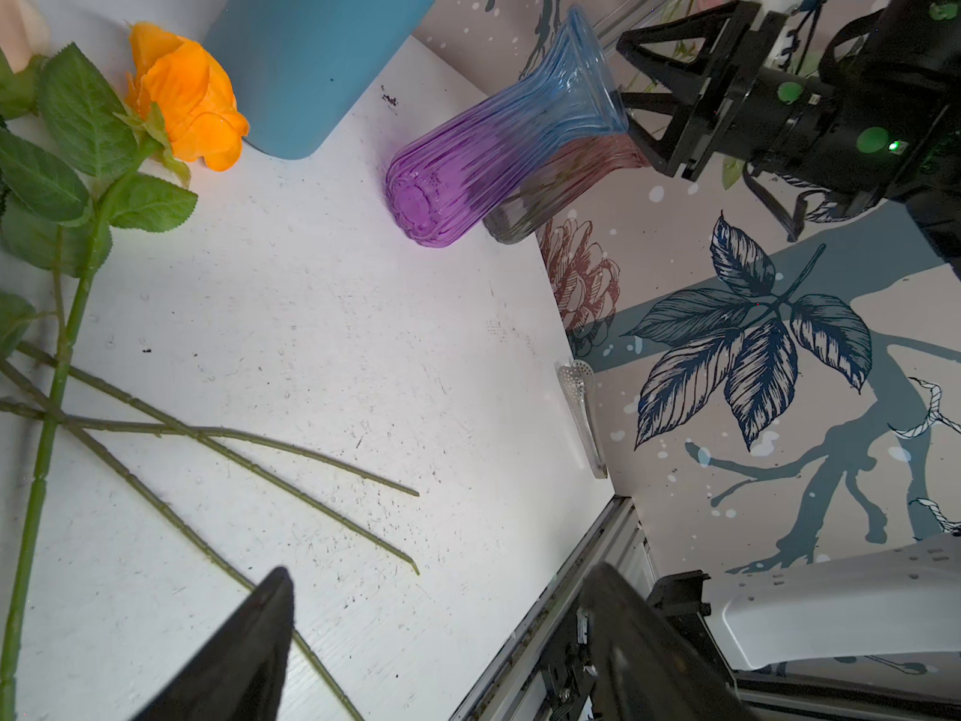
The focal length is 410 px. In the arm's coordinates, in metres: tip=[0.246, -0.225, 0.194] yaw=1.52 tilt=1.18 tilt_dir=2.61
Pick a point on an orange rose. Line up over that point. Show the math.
Orange rose: pixel (190, 94)
Where the gripper would land: (159, 589)
Error right in the image ≈ -0.069 m (as if seen from straight overhead; perspective puts the point's pixel right of the landing spot)
Error up in the image ≈ 0.236 m
Image right, in the arm's axes = (cos(yaw), sin(yaw)) = (cos(1.52), sin(1.52)) = (0.051, 0.999)
Image up, in the arm's axes = (-sin(yaw), cos(yaw)) = (-0.999, 0.051)
Move = error right × image right + error up × image up = -0.069 × (0.051, 0.999) + 0.236 × (-0.999, 0.051) = (-0.239, -0.057) m
New position = tip + move = (0.246, -0.225) + (-0.239, -0.057) = (0.007, -0.282) m
Length of the move = √((-0.239)² + (-0.057)²) = 0.246 m
Lined up before moving (within 0.02 m)? 0.246 ≥ 0.02, so no
